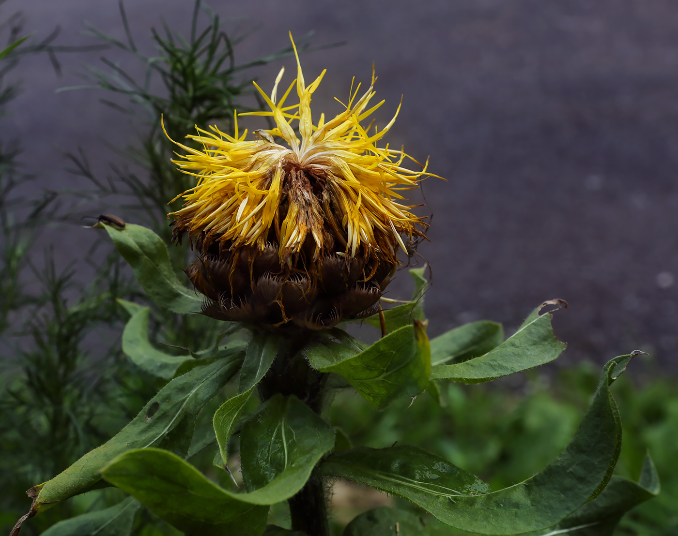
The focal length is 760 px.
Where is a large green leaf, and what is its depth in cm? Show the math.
Pixel: (144, 430)
Edges: (32, 510), (238, 363)
Span in pixels = √((238 − 32)² + (510 − 363)²) = 253 px
Real span ≈ 5.8 cm
Depth = focal length × real span / span in pixels = 760 × 5.8 / 253 = 17.4 cm
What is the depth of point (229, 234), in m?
0.170
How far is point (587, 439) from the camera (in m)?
0.158
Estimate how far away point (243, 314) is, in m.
0.170
